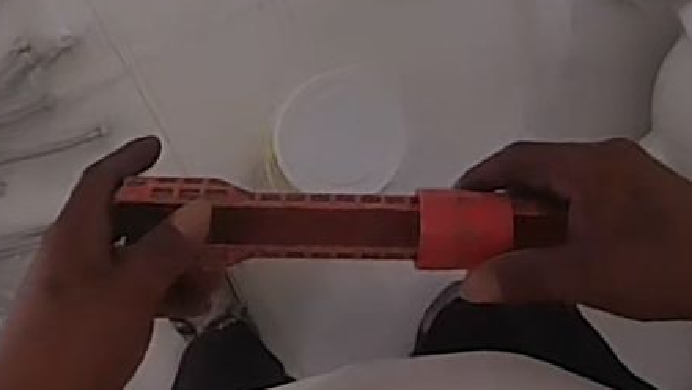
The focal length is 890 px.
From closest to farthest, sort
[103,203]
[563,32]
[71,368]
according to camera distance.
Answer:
[71,368]
[103,203]
[563,32]

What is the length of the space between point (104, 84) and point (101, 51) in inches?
1.93

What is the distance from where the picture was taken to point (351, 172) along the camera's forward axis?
119.3 cm

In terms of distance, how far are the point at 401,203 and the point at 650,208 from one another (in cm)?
11.8

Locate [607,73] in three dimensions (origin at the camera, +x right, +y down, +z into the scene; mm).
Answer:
(455, -212, 1549)

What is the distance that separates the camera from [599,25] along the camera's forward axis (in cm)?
150.9

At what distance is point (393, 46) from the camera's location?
1.587 m

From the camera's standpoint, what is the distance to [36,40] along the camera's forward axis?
127.1cm

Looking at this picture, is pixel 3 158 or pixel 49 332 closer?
pixel 49 332

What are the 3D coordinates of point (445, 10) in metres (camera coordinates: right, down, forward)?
(0.175, -0.324, 1.557)

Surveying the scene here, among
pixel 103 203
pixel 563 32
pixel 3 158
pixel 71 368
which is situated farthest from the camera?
pixel 563 32

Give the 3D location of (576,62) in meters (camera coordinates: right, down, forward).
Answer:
(0.403, -0.232, 1.557)

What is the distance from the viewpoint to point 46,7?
126.9 cm

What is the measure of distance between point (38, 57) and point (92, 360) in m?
0.985

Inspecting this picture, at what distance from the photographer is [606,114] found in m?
1.578

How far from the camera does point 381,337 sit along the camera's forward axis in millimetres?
1712

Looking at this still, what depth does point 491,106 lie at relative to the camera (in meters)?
1.624

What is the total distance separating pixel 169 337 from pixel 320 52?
58.3cm

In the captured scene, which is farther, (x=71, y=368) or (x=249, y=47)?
(x=249, y=47)

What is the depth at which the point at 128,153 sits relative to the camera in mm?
464

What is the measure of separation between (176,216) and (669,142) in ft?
3.553

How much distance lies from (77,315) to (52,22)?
98.3cm

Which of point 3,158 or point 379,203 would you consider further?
point 3,158
